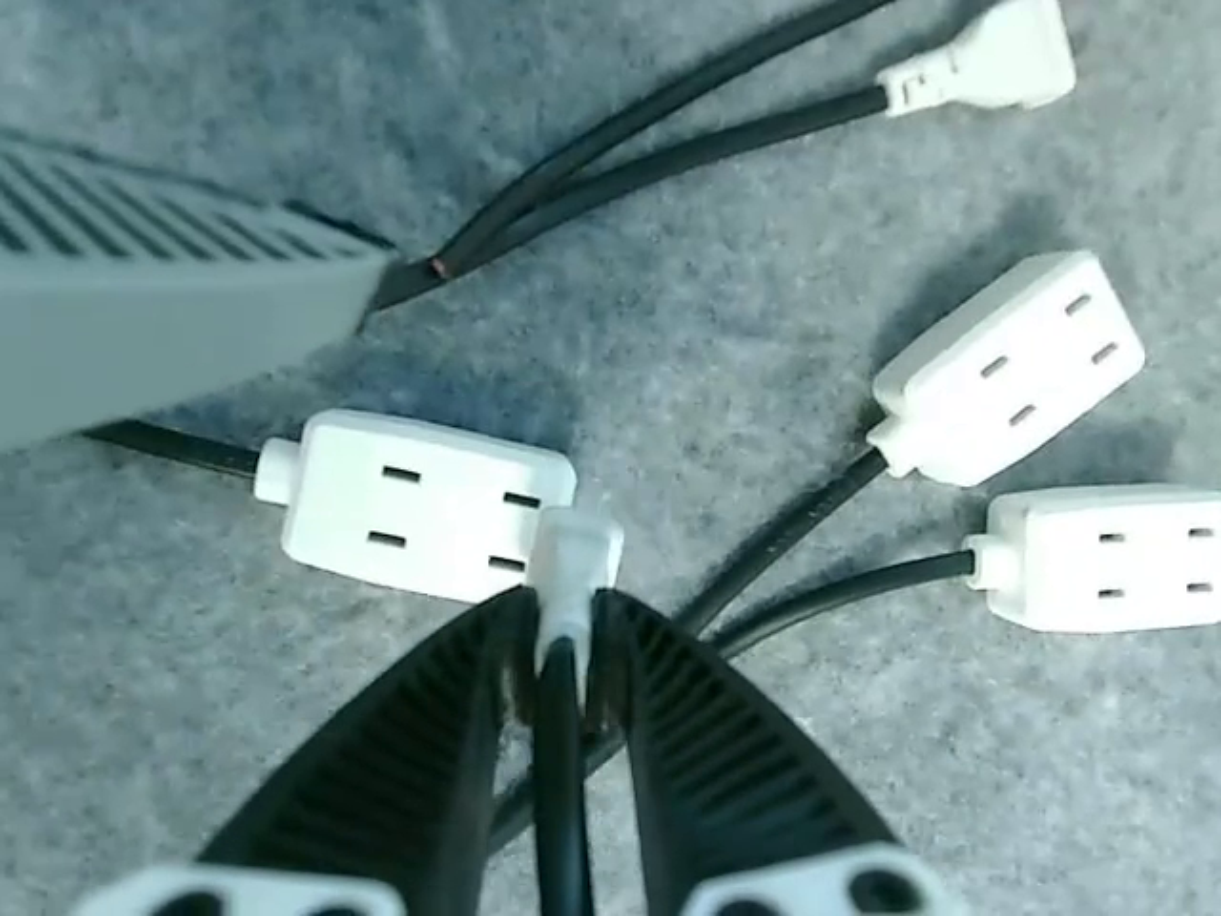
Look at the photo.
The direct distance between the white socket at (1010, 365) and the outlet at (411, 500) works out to 12 centimeters.
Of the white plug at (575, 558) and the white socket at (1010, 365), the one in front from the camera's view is the white plug.
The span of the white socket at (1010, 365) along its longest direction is 6 centimeters.
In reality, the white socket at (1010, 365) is 3 centimeters wide.
